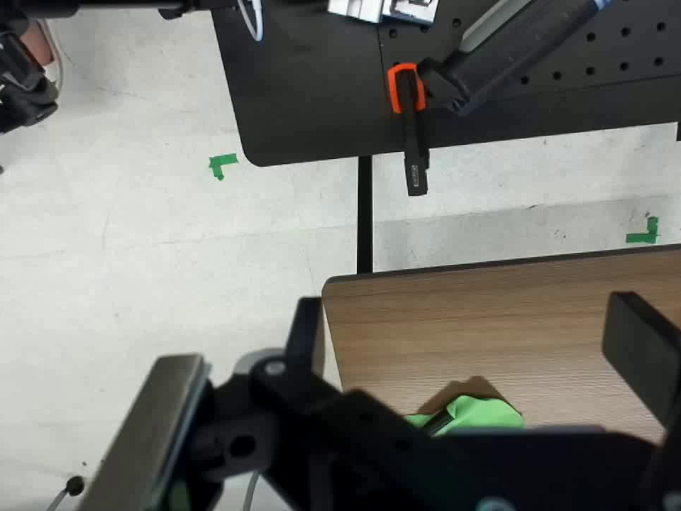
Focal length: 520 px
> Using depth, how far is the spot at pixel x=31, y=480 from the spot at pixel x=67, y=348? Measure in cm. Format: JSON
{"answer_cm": 79.4}
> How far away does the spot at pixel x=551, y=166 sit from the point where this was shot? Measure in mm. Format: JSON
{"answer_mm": 1288}
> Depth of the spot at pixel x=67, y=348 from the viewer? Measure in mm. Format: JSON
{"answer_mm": 1920}
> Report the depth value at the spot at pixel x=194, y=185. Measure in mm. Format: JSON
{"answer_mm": 1546}
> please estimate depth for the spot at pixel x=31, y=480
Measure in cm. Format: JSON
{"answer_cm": 229.2}
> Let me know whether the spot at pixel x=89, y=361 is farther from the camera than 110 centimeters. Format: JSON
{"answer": true}
